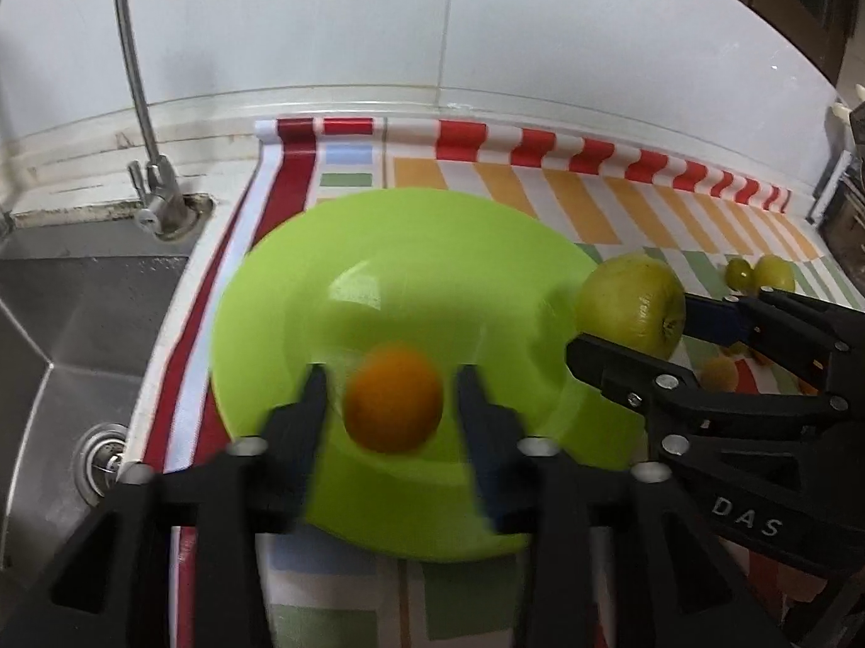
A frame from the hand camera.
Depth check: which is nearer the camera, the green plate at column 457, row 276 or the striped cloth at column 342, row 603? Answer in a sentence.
Of the green plate at column 457, row 276 and the striped cloth at column 342, row 603, the lower depth value goes to the striped cloth.
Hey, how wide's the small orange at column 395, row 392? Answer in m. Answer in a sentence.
The true width of the small orange at column 395, row 392 is 0.028 m.
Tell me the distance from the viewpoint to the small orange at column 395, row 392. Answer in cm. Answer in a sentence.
Measured from the camera, the small orange at column 395, row 392 is 10.0 cm away.
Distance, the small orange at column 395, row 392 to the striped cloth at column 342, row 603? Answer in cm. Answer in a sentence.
Between the small orange at column 395, row 392 and the striped cloth at column 342, row 603, the distance is 9.3 cm.
